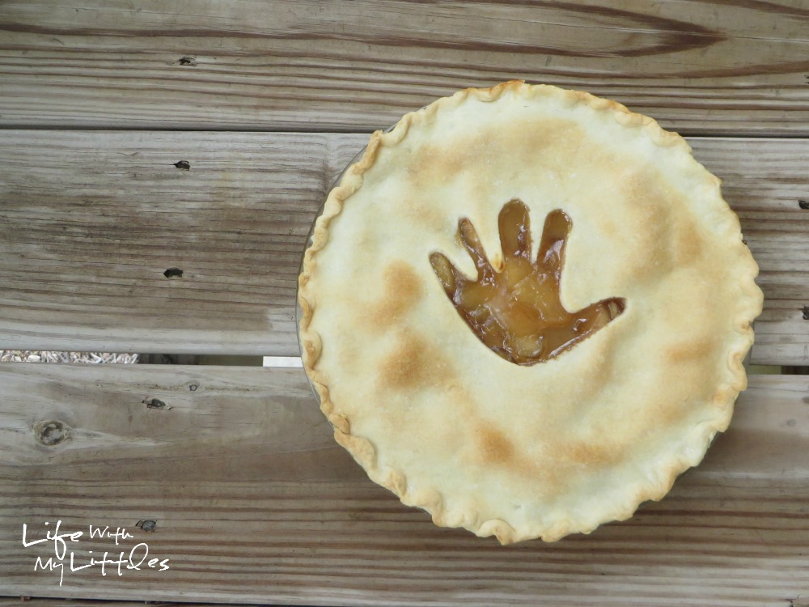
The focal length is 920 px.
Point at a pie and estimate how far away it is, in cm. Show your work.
Pixel: (528, 311)
Edges: (298, 292), (751, 331)
Apparent size = √((751 - 298)² + (331 - 292)²) = 455 px
True size ≈ 24.4 cm
Depth = focal length · true size / apparent size = 920 · 24.4 / 455 = 49.3 cm
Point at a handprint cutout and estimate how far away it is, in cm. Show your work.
Pixel: (522, 291)
Edges: (459, 228), (575, 343)
Apparent size = √((575 - 459)² + (343 - 228)²) = 163 px
True size ≈ 8.8 cm
Depth = focal length · true size / apparent size = 920 · 8.8 / 163 = 49.7 cm
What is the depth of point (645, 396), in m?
0.49
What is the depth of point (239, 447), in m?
0.57
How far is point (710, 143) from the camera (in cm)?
56.6
